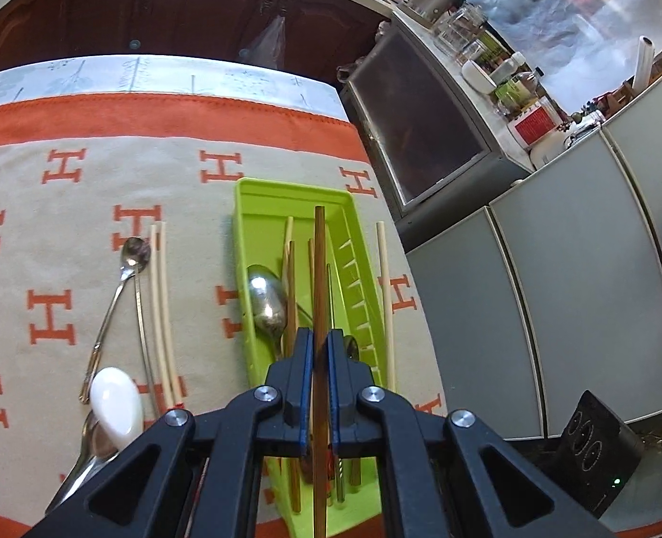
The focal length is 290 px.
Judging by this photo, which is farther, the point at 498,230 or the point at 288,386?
the point at 498,230

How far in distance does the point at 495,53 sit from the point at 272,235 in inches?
37.43

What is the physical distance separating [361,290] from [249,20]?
0.860 m

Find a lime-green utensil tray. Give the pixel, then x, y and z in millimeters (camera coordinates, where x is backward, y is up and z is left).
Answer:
(253, 225), at (-268, 41, 73)

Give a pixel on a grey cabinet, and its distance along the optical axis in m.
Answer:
(424,120), 0.670 m

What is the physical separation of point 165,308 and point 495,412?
2.253ft

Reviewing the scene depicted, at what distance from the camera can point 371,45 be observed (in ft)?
2.615

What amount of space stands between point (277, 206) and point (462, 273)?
0.521 meters

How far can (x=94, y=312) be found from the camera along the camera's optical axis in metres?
0.171

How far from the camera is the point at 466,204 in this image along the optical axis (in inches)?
25.73

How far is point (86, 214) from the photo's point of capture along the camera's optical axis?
0.187 meters

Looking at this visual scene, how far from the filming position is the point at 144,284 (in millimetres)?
201

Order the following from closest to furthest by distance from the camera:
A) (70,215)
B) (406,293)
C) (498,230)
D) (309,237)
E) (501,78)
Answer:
(70,215) < (309,237) < (406,293) < (498,230) < (501,78)

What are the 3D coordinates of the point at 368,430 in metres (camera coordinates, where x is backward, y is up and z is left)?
(-0.071, -0.044, -0.011)

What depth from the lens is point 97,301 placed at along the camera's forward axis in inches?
6.90

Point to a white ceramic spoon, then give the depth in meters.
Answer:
(118,400), 0.149 meters

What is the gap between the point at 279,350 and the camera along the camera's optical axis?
0.235 meters

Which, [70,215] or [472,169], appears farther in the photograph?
[472,169]

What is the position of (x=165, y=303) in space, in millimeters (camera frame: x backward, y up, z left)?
(-205, -29, 131)

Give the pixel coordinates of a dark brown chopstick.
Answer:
[319,263]

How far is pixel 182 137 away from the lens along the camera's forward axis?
0.854ft
